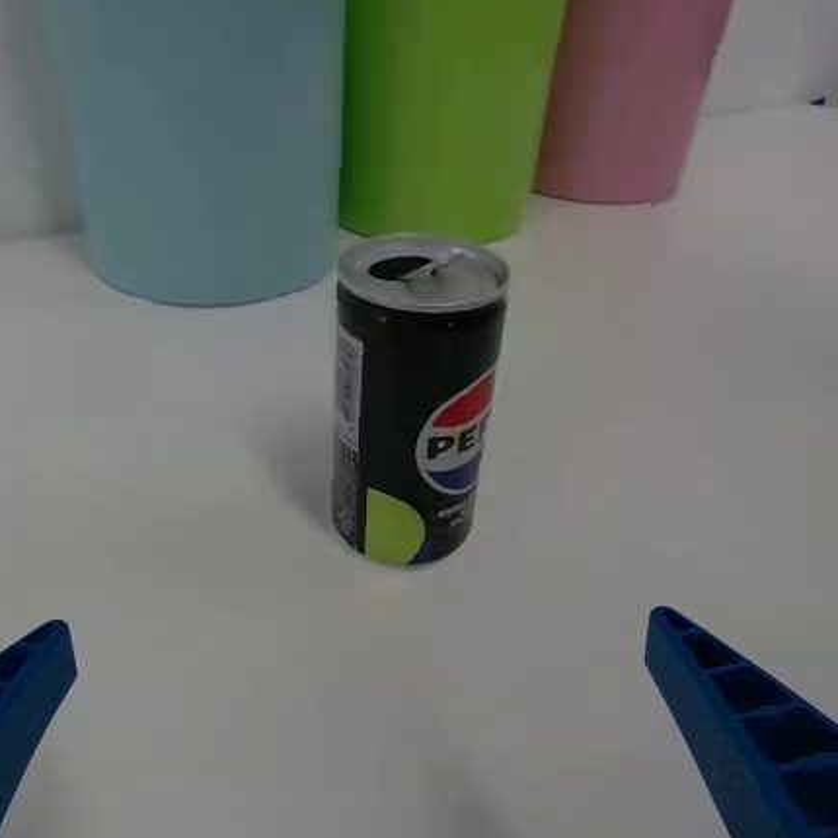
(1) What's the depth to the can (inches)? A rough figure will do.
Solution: Approx. 9 inches
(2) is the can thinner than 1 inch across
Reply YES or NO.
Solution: NO
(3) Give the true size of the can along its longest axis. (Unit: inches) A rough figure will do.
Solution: Approx. 4 inches
